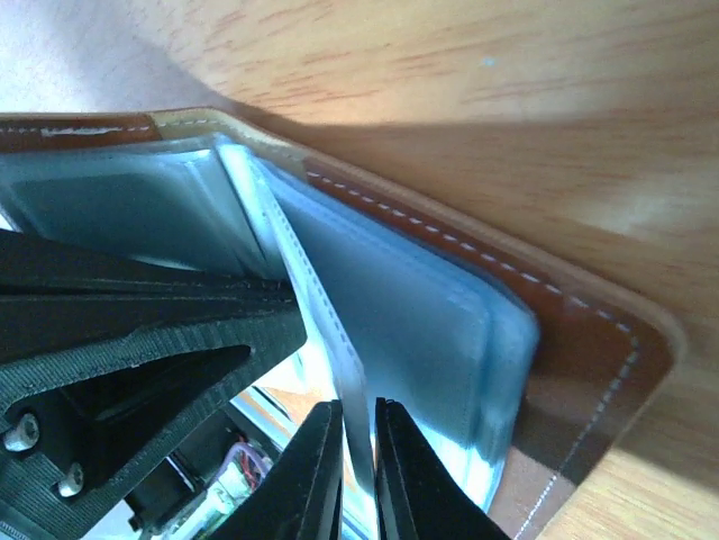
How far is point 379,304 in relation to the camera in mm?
81

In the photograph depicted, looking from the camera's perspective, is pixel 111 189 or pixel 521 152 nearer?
pixel 521 152

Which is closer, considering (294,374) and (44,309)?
(44,309)

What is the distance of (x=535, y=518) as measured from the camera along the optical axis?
101 mm

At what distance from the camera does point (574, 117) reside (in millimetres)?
43

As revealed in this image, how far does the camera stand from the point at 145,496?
41.5 centimetres

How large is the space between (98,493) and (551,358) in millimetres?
104

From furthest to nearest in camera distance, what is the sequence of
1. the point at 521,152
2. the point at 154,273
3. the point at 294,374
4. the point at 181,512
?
1. the point at 181,512
2. the point at 294,374
3. the point at 154,273
4. the point at 521,152

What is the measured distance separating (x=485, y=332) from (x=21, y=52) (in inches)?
8.88

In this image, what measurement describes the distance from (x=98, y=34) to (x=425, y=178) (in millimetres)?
105

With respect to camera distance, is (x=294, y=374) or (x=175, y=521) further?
(x=175, y=521)

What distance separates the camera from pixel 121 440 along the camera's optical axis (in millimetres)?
110

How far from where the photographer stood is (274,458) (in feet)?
1.477

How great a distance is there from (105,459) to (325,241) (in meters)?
0.081

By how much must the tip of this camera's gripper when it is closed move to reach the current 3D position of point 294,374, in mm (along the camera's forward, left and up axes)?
(62, 23, -4)

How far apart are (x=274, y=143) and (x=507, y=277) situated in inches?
1.86

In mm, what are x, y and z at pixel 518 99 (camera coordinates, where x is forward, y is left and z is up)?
(46, -17, 17)

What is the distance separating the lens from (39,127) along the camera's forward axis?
9.2cm

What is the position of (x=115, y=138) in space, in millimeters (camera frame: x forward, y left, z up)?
(94, 52, 27)

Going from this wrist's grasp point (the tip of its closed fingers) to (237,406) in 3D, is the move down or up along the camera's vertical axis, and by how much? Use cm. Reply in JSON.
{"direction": "down", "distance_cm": 11.1}

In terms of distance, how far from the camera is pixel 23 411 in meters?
0.086

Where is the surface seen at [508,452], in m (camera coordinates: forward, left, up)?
(0.086, -0.030, -0.037)

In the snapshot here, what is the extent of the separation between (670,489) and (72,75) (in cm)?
20.0

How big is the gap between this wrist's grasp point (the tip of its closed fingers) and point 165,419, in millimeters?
49

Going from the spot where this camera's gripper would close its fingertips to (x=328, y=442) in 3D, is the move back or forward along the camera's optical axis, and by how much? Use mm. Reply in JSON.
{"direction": "back", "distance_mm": 19}

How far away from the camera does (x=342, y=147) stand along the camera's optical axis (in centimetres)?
7.2

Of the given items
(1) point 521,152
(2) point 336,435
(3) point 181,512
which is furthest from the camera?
(3) point 181,512
